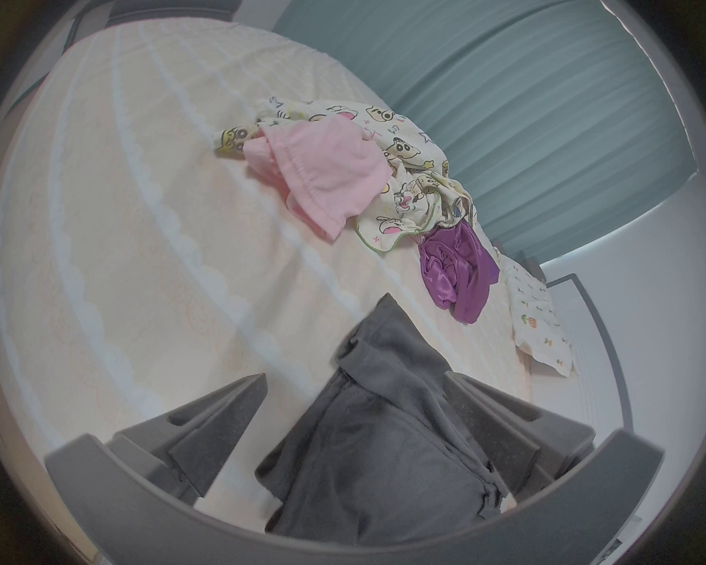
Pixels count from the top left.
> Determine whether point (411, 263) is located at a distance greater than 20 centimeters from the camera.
Yes.
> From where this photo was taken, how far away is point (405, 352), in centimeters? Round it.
Looks like 17 centimeters.
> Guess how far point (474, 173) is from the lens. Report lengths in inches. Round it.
Roughly 43 inches.
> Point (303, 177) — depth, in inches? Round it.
About 6 inches from the camera.
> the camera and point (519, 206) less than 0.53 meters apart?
No.
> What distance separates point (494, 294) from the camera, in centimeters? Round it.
59 centimeters.
